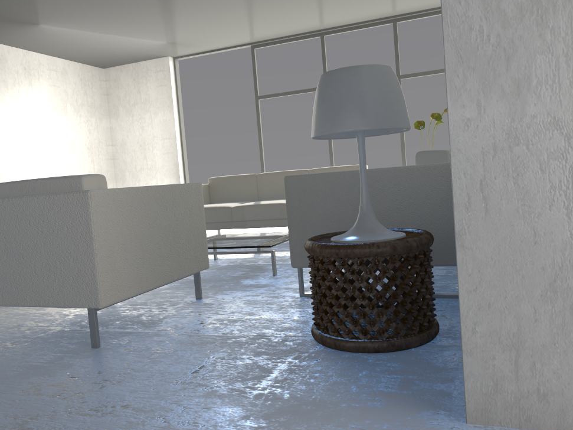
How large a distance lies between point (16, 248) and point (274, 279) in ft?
4.70

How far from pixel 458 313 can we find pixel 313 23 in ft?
17.5

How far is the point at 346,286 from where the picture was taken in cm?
170

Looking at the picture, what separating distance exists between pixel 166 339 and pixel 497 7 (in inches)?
62.3

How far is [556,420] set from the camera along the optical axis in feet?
3.64

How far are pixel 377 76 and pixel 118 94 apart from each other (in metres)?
7.10

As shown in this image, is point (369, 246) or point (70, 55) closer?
point (369, 246)

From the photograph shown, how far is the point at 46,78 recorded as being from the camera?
7030 mm

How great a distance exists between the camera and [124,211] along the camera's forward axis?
2.06 metres

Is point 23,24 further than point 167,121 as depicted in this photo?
No

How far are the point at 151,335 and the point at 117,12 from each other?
4597mm

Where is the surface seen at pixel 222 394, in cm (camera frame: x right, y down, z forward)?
(-18, 49, 145)

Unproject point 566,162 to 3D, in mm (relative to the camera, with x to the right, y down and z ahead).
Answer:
(563, -106, 1057)

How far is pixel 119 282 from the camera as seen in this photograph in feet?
6.62

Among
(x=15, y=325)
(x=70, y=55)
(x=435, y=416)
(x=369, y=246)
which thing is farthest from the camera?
(x=70, y=55)

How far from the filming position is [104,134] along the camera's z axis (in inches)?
316

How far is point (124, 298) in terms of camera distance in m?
2.04

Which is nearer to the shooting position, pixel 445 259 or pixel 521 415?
pixel 521 415

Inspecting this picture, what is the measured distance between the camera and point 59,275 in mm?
1980

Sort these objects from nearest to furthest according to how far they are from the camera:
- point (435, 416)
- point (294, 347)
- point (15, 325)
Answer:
point (435, 416) < point (294, 347) < point (15, 325)

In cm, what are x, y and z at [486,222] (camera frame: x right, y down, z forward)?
(43, 2, 112)

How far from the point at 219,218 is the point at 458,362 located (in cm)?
354

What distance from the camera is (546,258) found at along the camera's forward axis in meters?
1.09
